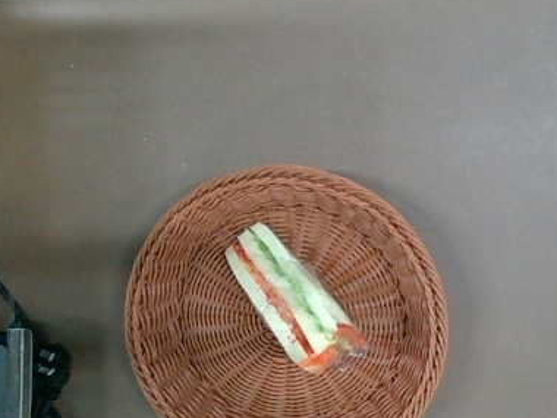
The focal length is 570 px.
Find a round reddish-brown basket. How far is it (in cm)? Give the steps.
Pixel: (217, 377)
Edges: (126, 323), (447, 323)
Span in the image = 447 − 126 = 321 px
Physical span ≈ 28.8 cm
Depth = focal length × physical span ÷ span in the image = 570 × 28.8 ÷ 321 = 51.1 cm
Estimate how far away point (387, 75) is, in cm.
52.1
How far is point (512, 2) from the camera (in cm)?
50.5
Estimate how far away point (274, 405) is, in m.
0.568
